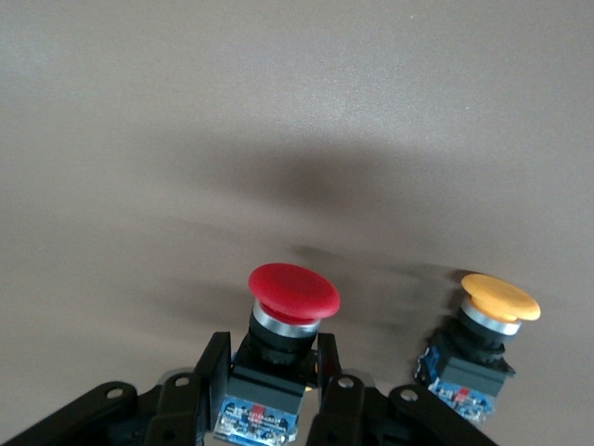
If this photo were printed on thin paper and viewed through the back against a light, would the yellow-capped button at pixel (496, 297) appear to the left or right of the red-capped button at pixel (293, 293)?
left
Imagine showing someone this image flipped left-to-right; which object would they see farther left, the yellow-capped button at pixel (496, 297) or the red-capped button at pixel (293, 293)?
the yellow-capped button
